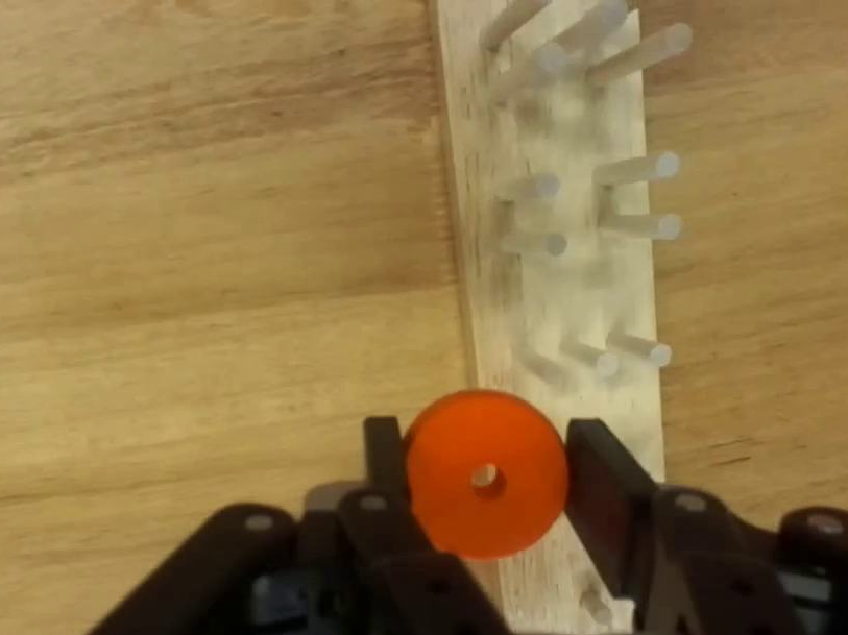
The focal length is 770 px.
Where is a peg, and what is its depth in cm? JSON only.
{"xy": [654, 168], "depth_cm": 19.4}
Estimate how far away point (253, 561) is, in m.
0.11
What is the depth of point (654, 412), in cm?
23.0
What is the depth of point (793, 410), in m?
0.24
